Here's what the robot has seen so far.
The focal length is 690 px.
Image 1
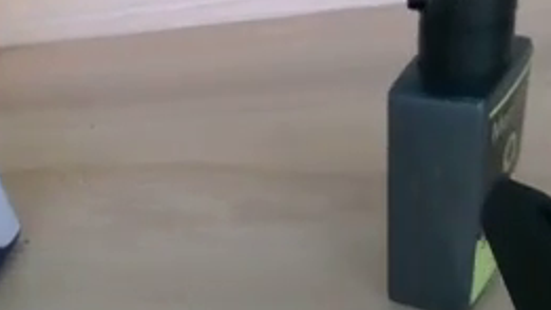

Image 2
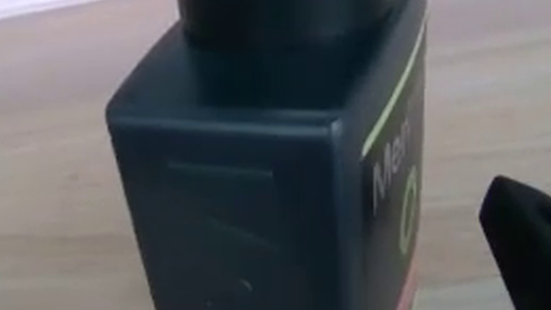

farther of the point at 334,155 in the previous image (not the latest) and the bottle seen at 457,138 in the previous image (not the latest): The point at 334,155 in the previous image (not the latest)
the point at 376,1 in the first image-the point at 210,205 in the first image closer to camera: The point at 210,205 in the first image
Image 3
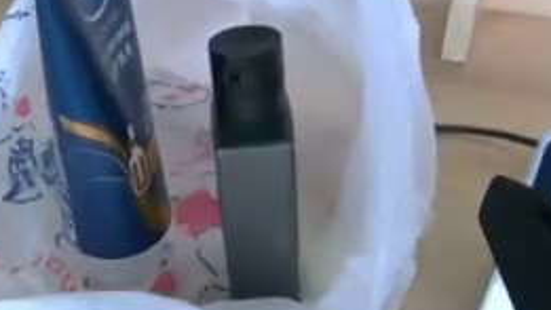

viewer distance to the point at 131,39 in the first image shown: 602 mm
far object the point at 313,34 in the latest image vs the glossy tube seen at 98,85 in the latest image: The point at 313,34 in the latest image
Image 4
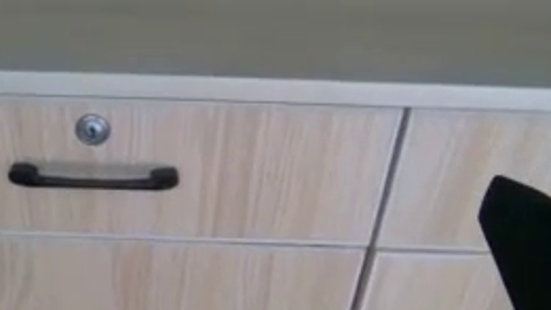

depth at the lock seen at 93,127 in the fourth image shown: 455 mm
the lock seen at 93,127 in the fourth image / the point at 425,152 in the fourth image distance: 227 mm
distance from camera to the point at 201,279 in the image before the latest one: 324 mm
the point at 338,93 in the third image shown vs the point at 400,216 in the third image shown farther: The point at 338,93 in the third image shown
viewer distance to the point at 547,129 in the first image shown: 396 mm
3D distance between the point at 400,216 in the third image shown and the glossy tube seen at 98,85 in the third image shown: 122 mm
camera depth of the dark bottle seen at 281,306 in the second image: 99 mm
